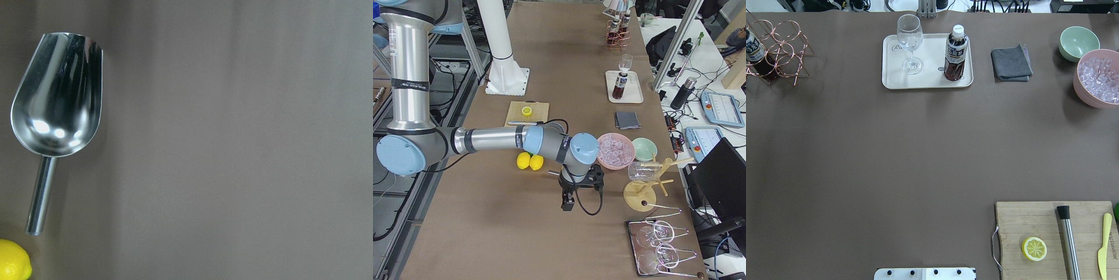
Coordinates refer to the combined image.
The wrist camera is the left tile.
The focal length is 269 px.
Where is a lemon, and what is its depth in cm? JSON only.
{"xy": [11, 266], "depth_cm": 33.0}
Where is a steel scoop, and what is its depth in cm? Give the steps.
Pixel: (58, 95)
Edges: (10, 114), (83, 147)
Apparent span = sqrt((83 - 10)^2 + (147 - 114)^2) = 80 px
Actual span: about 8.7 cm
Distance = focal length * actual span / apparent span = 269 * 8.7 / 80 = 29.3 cm
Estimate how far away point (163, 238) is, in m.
0.382
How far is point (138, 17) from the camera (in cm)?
32.9
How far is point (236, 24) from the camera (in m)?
0.338
